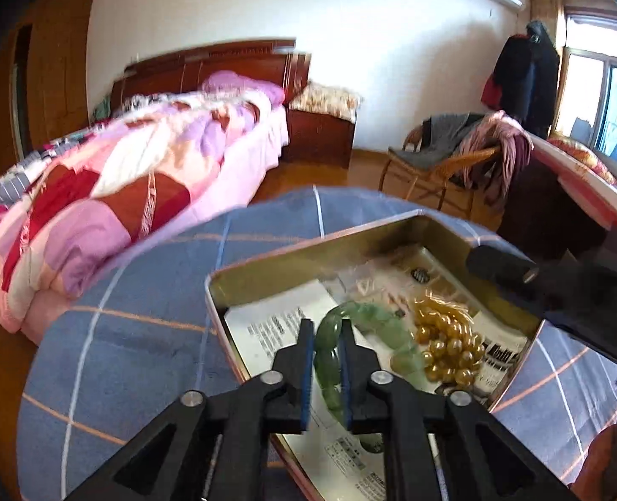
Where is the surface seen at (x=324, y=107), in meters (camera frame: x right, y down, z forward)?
(0.106, -1.072, 1.743)

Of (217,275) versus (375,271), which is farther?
(375,271)

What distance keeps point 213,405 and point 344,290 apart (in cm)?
14.7

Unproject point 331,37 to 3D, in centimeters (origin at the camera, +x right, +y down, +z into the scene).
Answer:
(16.6, -181.6, 165.7)

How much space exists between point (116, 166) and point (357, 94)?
6.351ft

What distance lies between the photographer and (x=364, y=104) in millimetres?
2019

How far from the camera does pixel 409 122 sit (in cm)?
206.8

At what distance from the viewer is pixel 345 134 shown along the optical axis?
6.096 ft

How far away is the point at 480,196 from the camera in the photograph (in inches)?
40.69

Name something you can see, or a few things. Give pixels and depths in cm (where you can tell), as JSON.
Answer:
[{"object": "blue checked cloth", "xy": [130, 349], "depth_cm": 13.4}, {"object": "amber bead strand", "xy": [447, 345]}, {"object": "open metal tin", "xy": [278, 262], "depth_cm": 16.8}, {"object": "pink patchwork quilt", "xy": [109, 205], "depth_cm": 36.9}, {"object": "green bead bracelet", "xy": [375, 319]}]

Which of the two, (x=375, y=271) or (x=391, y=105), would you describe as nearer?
(x=375, y=271)

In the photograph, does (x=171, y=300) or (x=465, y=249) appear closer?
(x=171, y=300)

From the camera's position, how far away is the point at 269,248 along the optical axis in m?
0.22

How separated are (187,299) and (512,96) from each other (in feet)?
7.48

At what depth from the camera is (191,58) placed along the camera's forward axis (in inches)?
66.08

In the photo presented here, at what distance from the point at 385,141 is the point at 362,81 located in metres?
0.62

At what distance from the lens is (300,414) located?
6.1 cm

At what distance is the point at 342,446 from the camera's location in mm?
109
